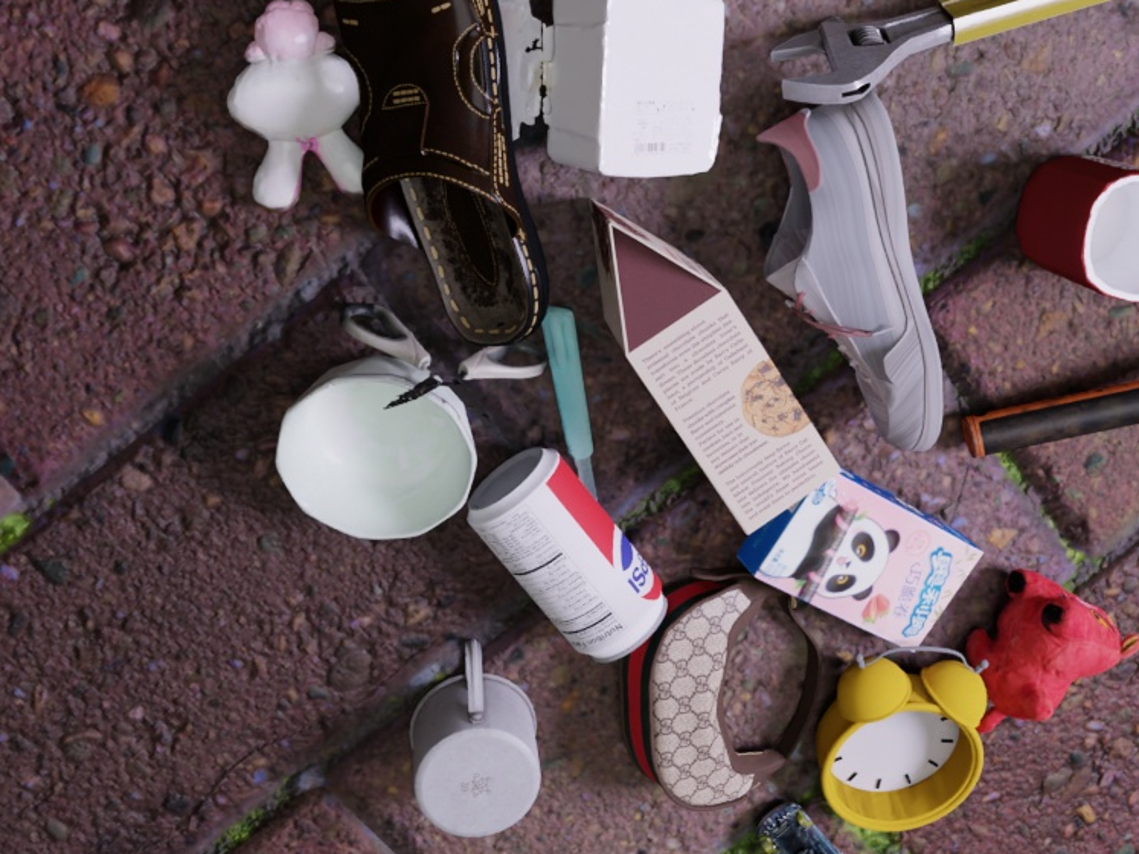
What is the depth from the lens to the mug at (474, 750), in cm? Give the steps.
Edge pixels: (469, 639), (484, 837)
Real size parallel to the image plane ≈ 12.9 cm
Size in pixels = √((484 - 469)² + (837 - 639)²) = 199 px
Focal length ≈ 1400 px
Depth = focal length · real size / size in pixels = 1400 · 12.9 / 199 = 90.8 cm
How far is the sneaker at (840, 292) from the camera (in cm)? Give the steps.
Edge pixels: (829, 106), (899, 449)
Real size parallel to the image plane ≈ 21.7 cm
Size in pixels = √((899 - 829)² + (449 - 106)²) = 350 px
Depth = focal length · real size / size in pixels = 1400 · 21.7 / 350 = 86.8 cm
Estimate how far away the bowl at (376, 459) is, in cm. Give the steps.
Edge pixels: (275, 448), (475, 448)
Real size parallel to the image plane ≈ 12.1 cm
Size in pixels = 475 - 275 = 200 px
Depth = focal length · real size / size in pixels = 1400 · 12.1 / 200 = 84.7 cm
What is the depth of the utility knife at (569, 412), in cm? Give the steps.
Edge pixels: (559, 305), (586, 488)
Real size parallel to the image plane ≈ 11.8 cm
Size in pixels = √((586 - 559)² + (488 - 305)²) = 185 px
Depth = focal length · real size / size in pixels = 1400 · 11.8 / 185 = 89.3 cm
